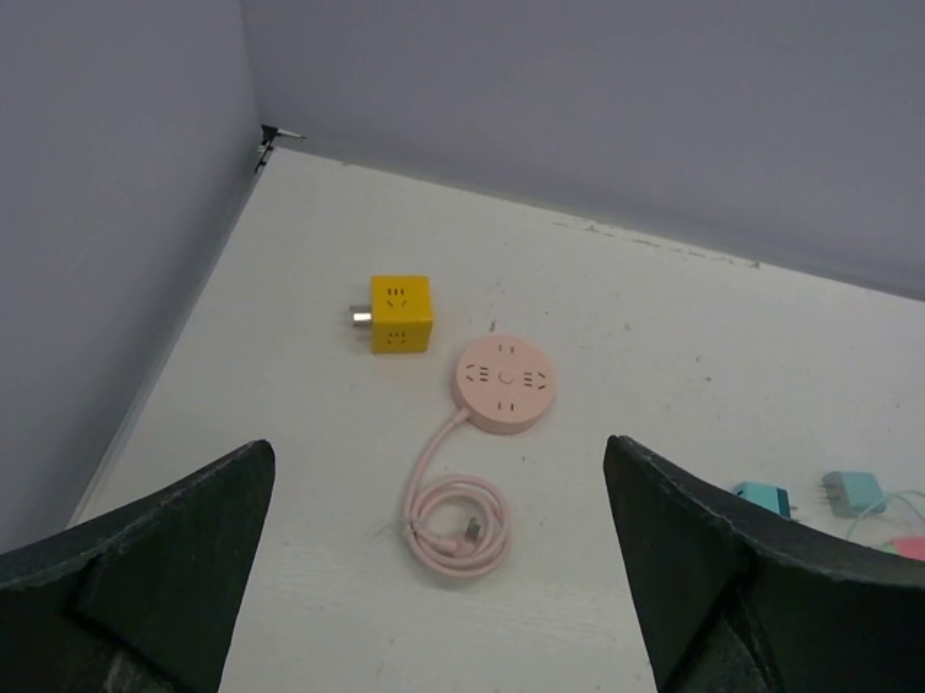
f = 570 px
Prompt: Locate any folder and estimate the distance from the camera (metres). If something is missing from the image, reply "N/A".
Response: N/A

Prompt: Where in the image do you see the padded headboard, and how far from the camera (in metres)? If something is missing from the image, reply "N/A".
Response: N/A

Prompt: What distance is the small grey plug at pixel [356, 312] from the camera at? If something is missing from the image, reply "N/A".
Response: Estimated at 0.577 meters.

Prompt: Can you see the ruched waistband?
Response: No

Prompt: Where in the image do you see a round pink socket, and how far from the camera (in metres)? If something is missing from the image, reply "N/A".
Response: [503, 384], 0.560 meters

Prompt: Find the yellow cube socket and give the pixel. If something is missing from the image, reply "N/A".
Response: [401, 314]

